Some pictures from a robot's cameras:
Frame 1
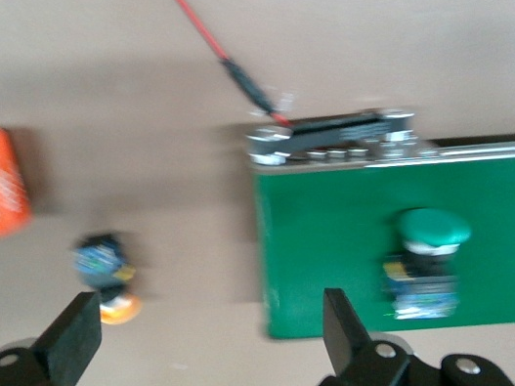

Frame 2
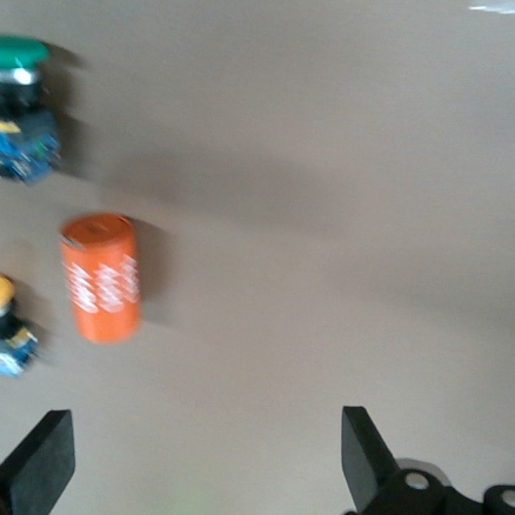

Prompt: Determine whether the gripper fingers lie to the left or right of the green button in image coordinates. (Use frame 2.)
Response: right

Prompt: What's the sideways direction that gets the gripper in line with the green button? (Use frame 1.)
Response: right

